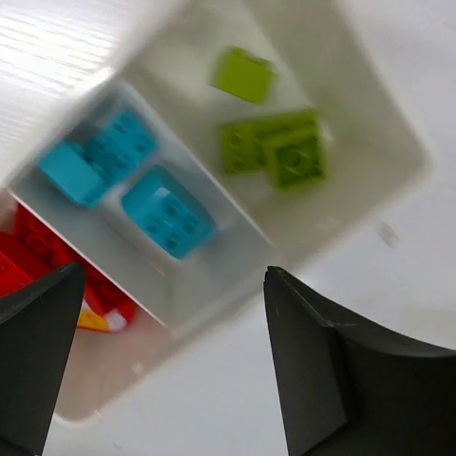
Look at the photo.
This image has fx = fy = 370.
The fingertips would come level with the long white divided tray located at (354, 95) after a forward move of 10.2 cm.
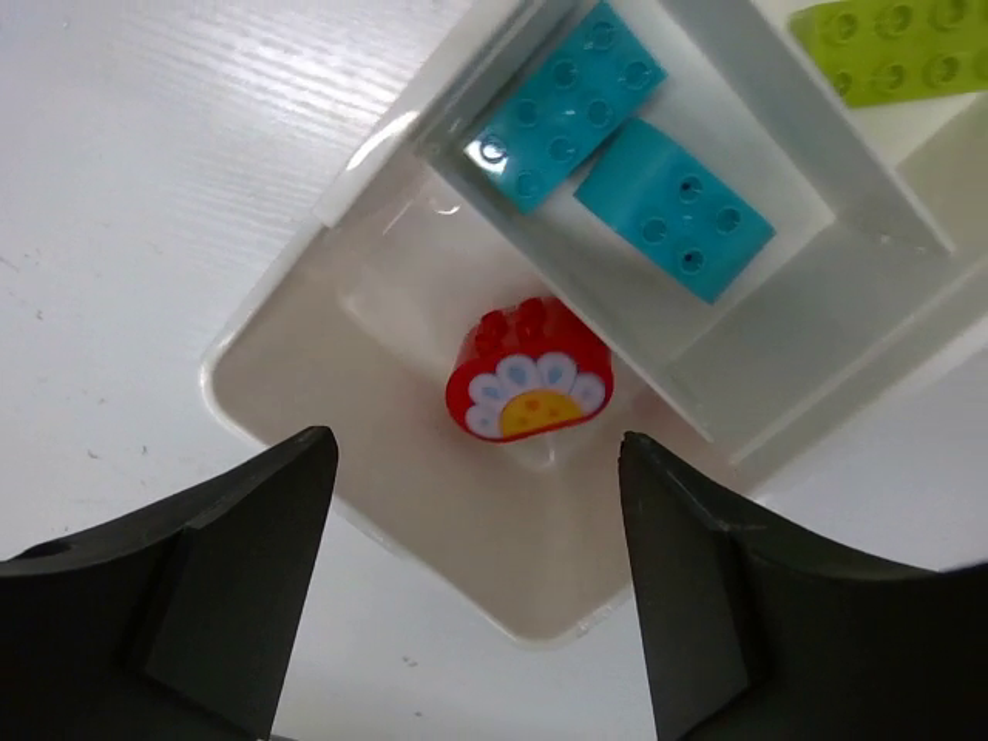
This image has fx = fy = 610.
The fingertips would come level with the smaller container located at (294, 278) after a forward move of 3.9 cm.
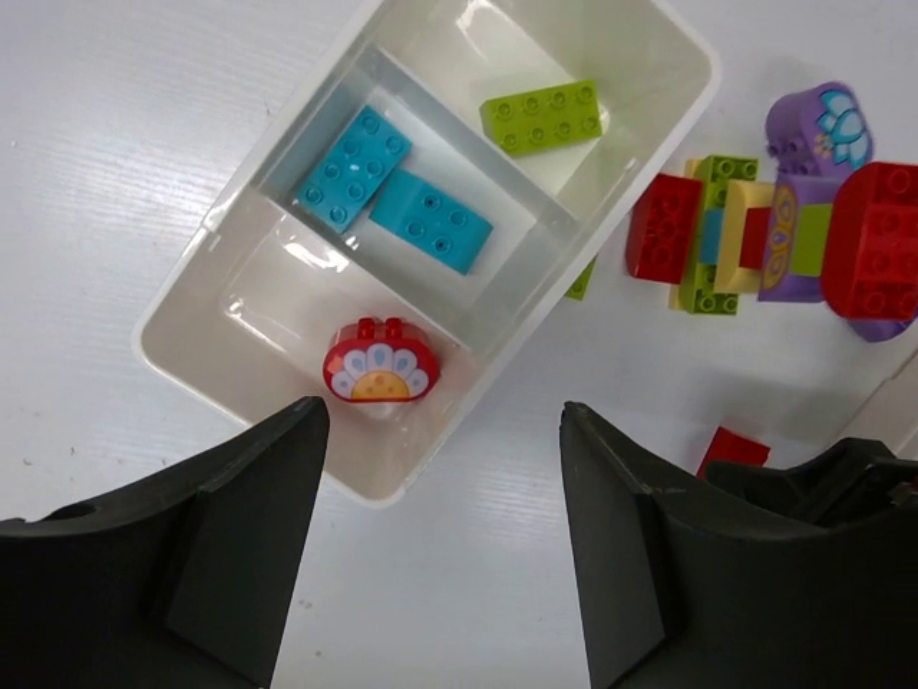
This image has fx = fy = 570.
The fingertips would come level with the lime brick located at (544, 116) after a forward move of 21.8 cm.
